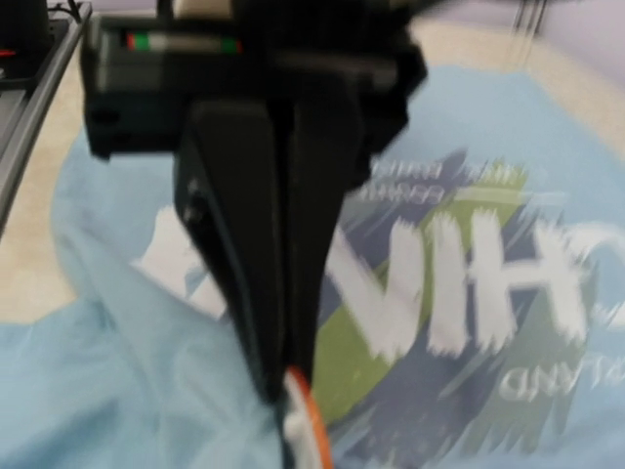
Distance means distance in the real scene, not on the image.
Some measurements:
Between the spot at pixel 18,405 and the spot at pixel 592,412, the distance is 0.25 m.
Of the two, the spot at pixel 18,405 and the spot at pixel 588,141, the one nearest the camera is the spot at pixel 18,405.
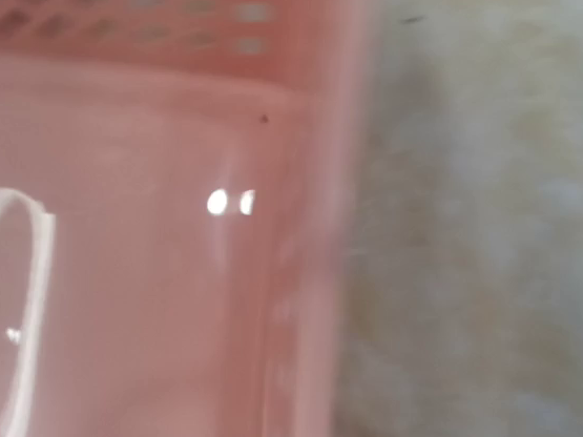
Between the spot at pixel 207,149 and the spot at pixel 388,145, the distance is 0.06 m.
